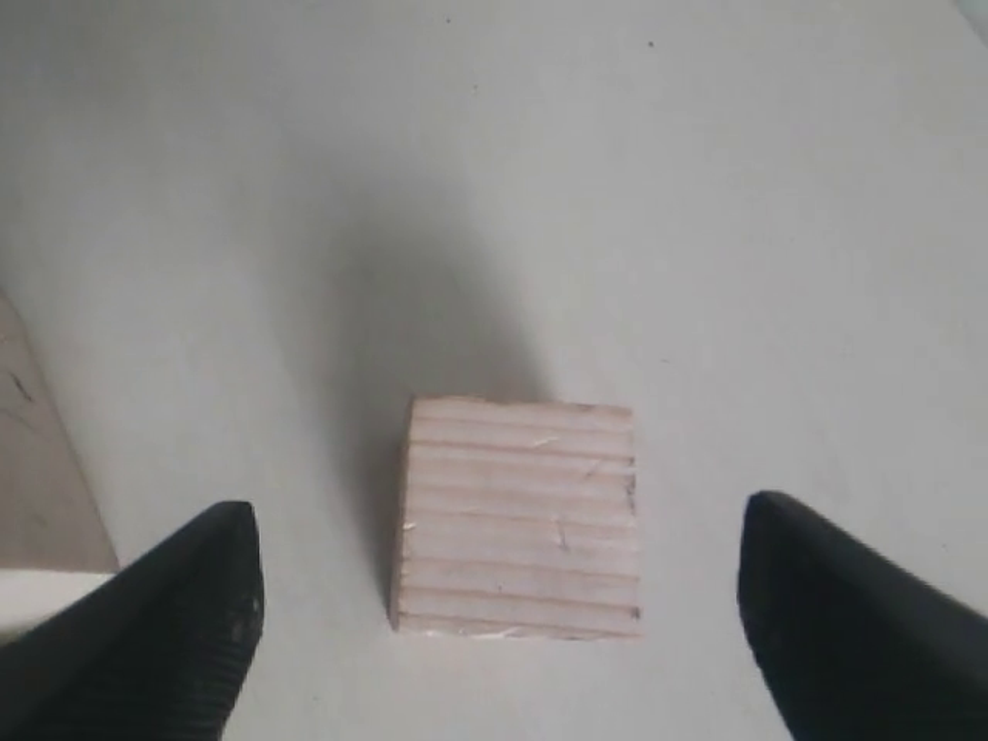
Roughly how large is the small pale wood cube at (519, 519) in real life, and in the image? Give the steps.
Actual span ≈ 5.0 cm
Endpoints: (400, 513), (635, 526)
Span in the image = √((635 − 400)² + (526 − 513)²) = 235 px
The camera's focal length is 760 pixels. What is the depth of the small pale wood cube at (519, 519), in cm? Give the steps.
Distance = focal length × actual span ÷ span in the image = 760 × 5.0 ÷ 235 = 16.2 cm
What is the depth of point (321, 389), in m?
0.211
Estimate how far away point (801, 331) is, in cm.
24.2
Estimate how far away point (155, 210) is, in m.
0.219
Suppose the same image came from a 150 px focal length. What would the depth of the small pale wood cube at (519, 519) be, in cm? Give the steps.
Distance = focal length × actual span ÷ span in the image = 150 × 5.0 ÷ 235 = 3.2 cm
